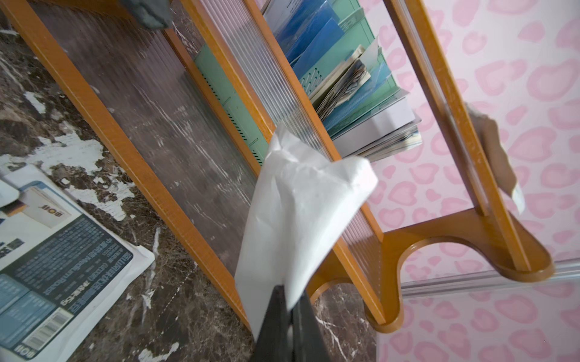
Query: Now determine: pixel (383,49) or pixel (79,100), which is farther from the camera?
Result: Pixel (383,49)
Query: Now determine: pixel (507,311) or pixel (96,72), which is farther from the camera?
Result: Pixel (507,311)
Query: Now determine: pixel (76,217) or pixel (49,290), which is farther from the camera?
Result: Pixel (76,217)
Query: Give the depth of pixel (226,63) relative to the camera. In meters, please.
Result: Around 0.196 meters
